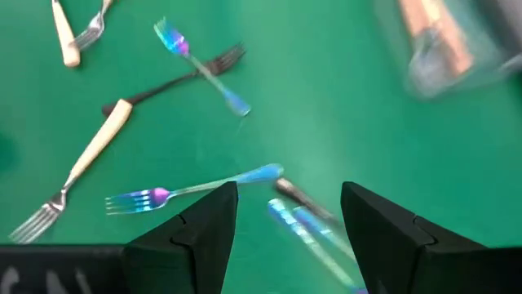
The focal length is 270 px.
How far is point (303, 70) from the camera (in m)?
0.370
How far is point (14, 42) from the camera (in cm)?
38.6
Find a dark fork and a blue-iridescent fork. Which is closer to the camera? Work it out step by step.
Dark fork: pixel (220, 64), depth ≈ 37.2 cm
Blue-iridescent fork: pixel (145, 200), depth ≈ 32.7 cm
Depths: 32.7 < 37.2
Closer: blue-iridescent fork
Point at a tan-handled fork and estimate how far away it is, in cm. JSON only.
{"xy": [28, 232], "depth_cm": 32.0}
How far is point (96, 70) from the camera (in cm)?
37.3
